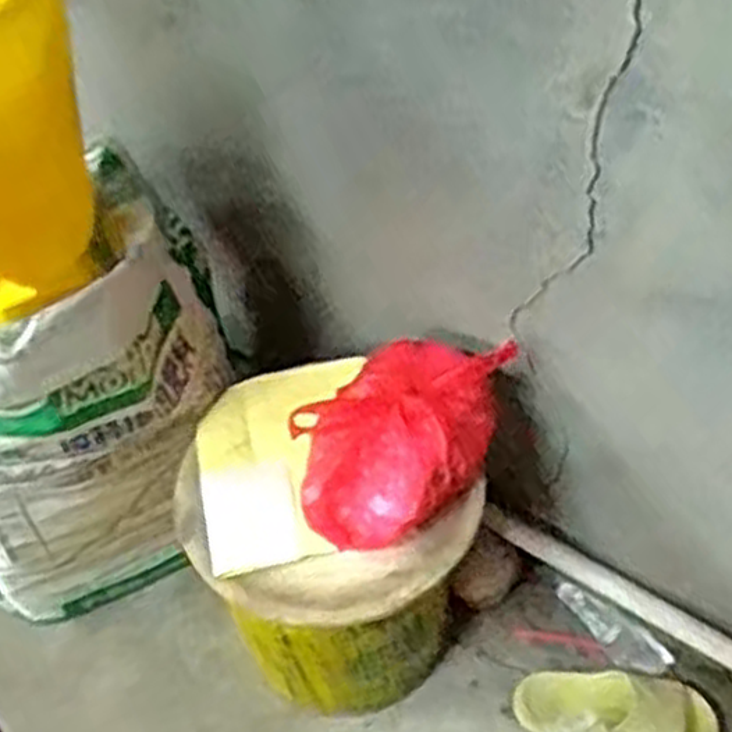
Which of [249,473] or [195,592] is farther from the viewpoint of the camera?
[195,592]

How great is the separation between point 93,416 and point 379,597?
32.7 centimetres

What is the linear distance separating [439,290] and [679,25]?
0.437 metres

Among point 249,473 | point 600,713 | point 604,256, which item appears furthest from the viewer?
point 600,713

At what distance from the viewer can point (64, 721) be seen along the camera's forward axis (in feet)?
4.331

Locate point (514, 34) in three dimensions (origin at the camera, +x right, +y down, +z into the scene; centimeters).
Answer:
(11.9, -26.6, 87.8)

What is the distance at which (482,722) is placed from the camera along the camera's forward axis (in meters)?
1.260

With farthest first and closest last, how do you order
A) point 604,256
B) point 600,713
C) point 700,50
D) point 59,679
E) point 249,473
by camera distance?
point 59,679, point 600,713, point 249,473, point 604,256, point 700,50

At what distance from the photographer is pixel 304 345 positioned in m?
1.311

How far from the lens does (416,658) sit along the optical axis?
3.967 feet

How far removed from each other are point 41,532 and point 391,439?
46.0 centimetres

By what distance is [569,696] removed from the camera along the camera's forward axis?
1.228m

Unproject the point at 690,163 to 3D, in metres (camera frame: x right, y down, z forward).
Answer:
(0.258, -0.160, 0.857)

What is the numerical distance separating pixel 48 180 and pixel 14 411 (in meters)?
0.219

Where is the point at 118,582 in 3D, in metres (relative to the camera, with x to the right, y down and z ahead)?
(-0.317, 0.278, 1.378)

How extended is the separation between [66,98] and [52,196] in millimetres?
82

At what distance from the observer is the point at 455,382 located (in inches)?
41.76

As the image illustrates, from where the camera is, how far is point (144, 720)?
1.317 metres

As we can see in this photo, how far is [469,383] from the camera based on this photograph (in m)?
1.059

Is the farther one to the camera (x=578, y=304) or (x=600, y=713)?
(x=600, y=713)

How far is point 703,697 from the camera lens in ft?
4.002

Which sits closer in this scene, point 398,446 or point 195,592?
point 398,446

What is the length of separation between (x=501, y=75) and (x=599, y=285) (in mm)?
216
